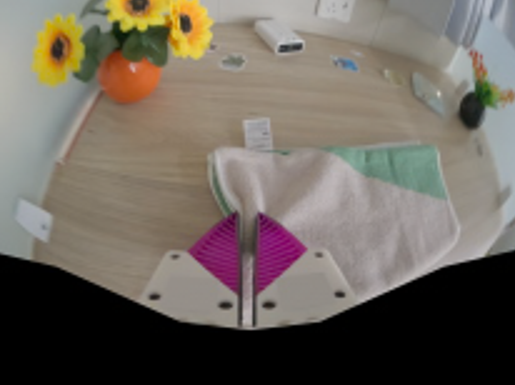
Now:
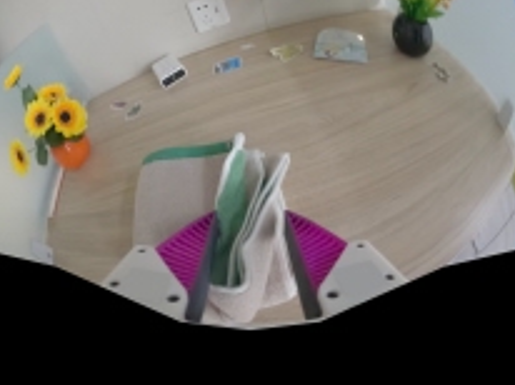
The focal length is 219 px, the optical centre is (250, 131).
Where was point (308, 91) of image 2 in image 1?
[416, 124]
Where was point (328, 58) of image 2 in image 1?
[424, 101]
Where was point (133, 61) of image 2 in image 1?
[232, 6]
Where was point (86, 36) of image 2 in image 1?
out of view
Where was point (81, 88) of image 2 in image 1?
hidden
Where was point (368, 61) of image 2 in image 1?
[445, 116]
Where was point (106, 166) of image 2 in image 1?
[193, 116]
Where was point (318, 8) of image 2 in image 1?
[411, 50]
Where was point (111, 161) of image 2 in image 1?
[202, 112]
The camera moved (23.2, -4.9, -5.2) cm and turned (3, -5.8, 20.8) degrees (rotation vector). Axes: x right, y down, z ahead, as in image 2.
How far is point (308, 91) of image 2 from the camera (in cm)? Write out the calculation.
Match in image 1: (416, 124)
Lens distortion: too large to triangulate
Estimated depth ≈ 35.4 cm
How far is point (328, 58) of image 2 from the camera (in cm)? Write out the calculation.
Match in image 1: (424, 101)
Lens distortion: too large to triangulate
Estimated depth ≈ 39.7 cm
